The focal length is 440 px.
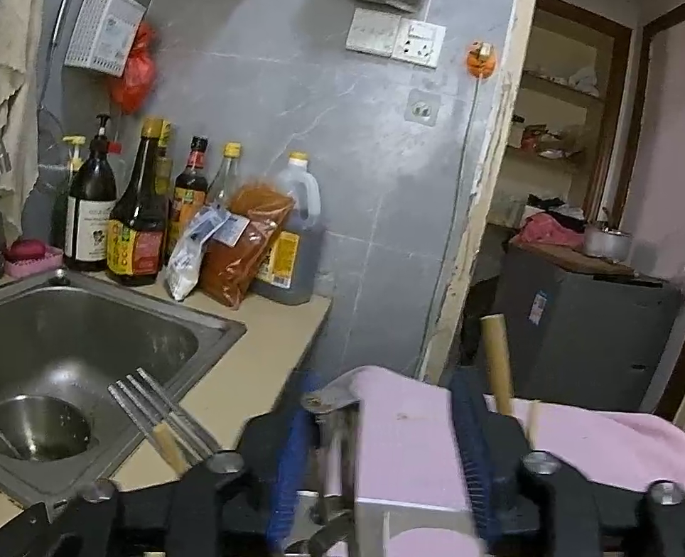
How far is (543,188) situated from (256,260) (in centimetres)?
177.3

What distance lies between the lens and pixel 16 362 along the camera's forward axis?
483mm

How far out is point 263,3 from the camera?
28.38 inches

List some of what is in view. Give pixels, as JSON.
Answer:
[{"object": "flat steel utensil", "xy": [337, 470]}]

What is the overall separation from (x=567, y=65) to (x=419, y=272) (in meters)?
1.787

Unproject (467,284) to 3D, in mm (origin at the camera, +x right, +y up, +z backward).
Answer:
(240, -12, -813)

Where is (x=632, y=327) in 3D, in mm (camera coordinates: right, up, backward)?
(893, -160, -1134)

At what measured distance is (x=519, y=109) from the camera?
193.7 cm

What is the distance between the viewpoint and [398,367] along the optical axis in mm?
859

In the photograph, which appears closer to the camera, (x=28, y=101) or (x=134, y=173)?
(x=28, y=101)

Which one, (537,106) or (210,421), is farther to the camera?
(537,106)

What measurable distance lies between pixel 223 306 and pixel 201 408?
28.2cm

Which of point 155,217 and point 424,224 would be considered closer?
point 155,217

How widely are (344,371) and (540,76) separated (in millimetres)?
1792

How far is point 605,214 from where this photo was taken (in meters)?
1.808

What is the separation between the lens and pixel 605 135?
176.3 centimetres

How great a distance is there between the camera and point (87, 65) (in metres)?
0.580

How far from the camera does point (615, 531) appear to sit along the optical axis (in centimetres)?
5.8
